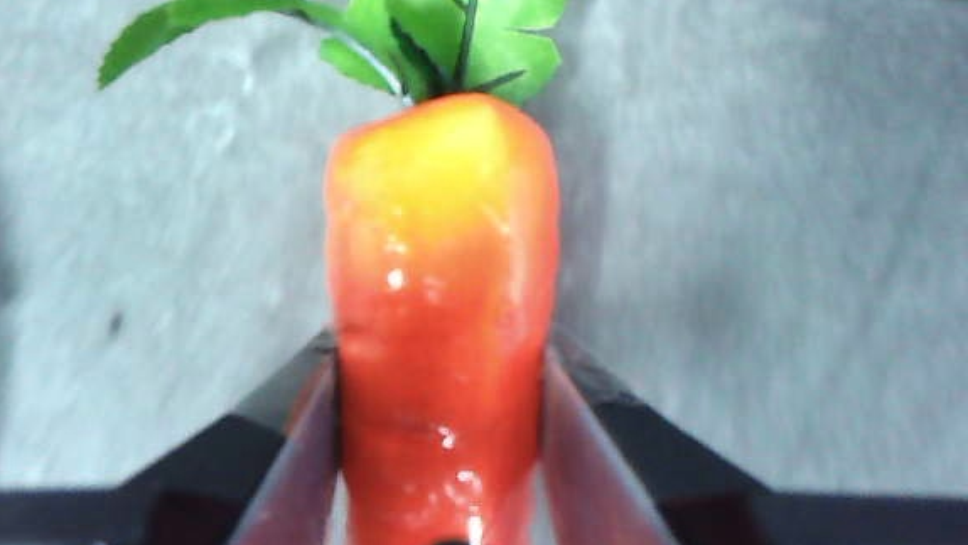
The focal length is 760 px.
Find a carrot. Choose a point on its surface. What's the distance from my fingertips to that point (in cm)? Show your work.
Where the fingertips would meet: at (441, 345), depth: about 13.4 cm
Carrot: at (440, 191), depth: about 11.2 cm
Forward = object depth - fingertip depth = 11.2 - 13.4 = -2.2 cm
Right of the fingertips: about 0.0 cm
Down from the fingertips: about -2.7 cm
Distance = sqrt(forward^2 + right^2 + down^2) = sqrt((-2.2)^2 + 0.0^2 + (-2.7)^2) = 3.5 cm
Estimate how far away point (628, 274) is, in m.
0.14
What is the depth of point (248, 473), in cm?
9.0
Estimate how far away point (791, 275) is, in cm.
14.1
